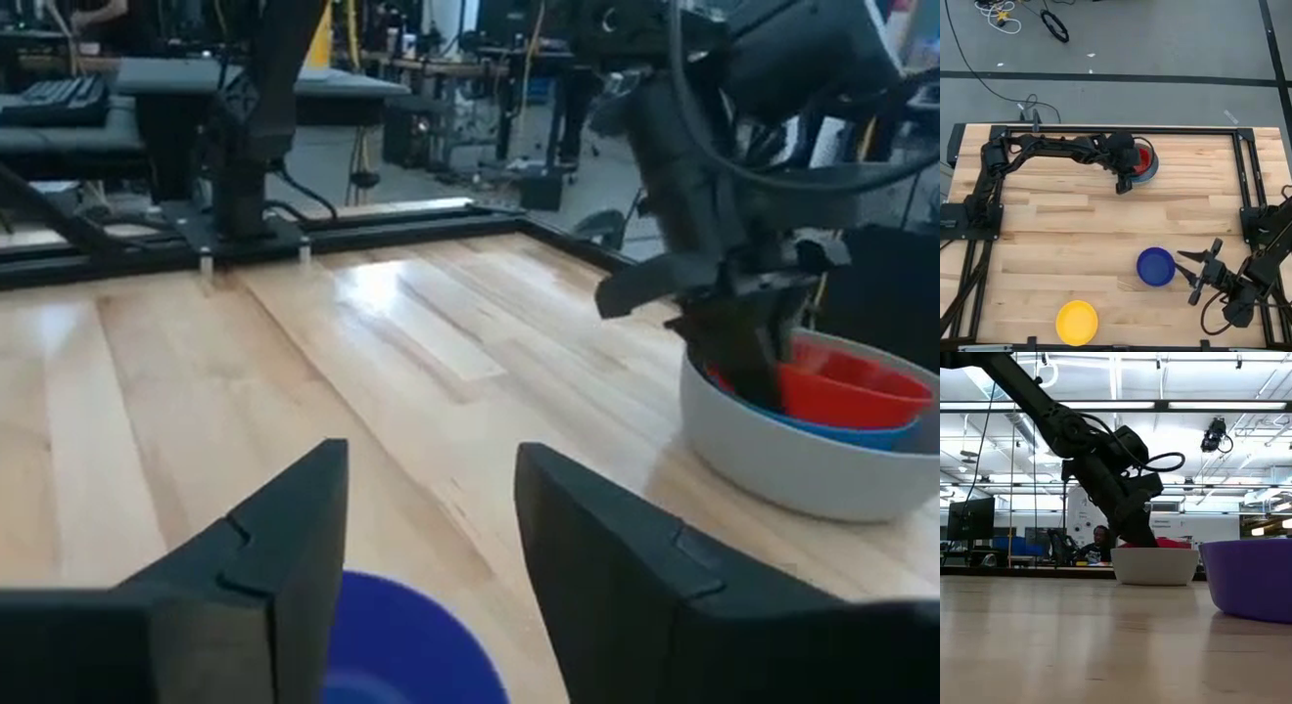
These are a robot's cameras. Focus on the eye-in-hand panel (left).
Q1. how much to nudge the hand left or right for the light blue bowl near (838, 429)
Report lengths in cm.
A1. right: 24.2

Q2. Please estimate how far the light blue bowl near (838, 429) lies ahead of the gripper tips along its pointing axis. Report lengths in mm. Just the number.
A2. 218

